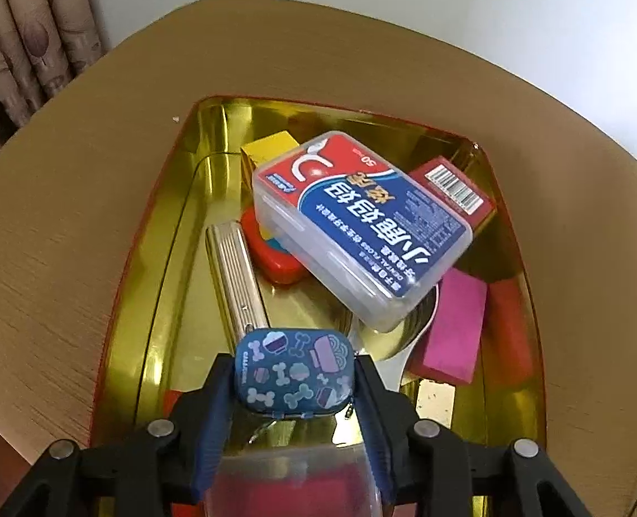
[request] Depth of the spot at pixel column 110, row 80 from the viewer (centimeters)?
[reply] About 29.4 centimeters
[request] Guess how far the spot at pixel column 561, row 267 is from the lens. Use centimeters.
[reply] About 21.7 centimeters
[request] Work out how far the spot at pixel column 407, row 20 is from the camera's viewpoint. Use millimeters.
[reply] About 378 millimeters
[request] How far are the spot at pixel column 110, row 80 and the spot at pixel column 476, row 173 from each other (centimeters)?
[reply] About 37.4 centimeters
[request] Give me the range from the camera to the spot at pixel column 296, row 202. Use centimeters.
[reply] About 14.8 centimeters
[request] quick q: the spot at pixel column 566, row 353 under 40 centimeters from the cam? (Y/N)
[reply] Y
